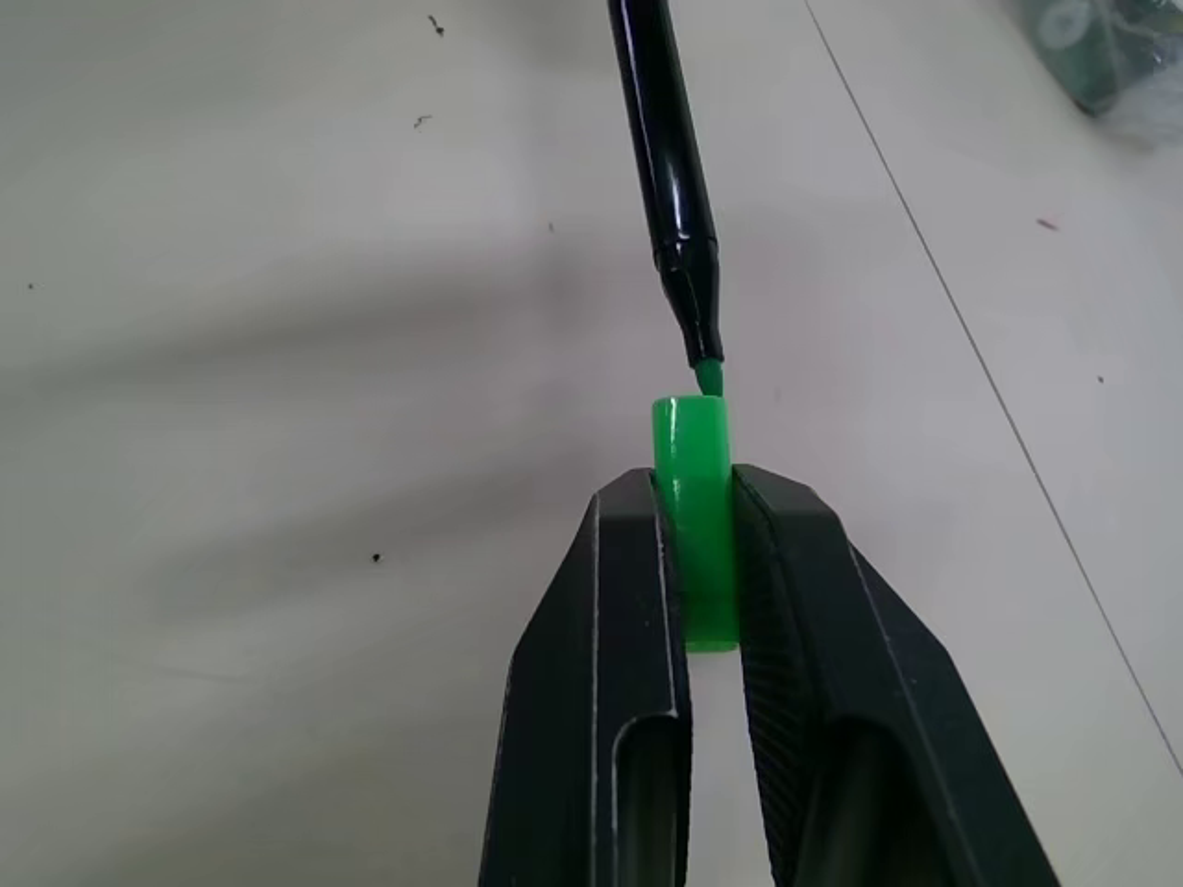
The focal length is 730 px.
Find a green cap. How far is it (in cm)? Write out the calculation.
Pixel: (694, 485)
Opposite edges: (689, 396), (702, 651)
Size in the image = sqrt((702 - 689)^2 + (651 - 396)^2) = 255 px
Actual size ≈ 3.3 cm
Distance = focal length * actual size / size in the image = 730 * 3.3 / 255 = 9.4 cm
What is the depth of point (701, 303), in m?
0.116
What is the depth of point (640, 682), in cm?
6.1
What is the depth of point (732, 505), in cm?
9.4
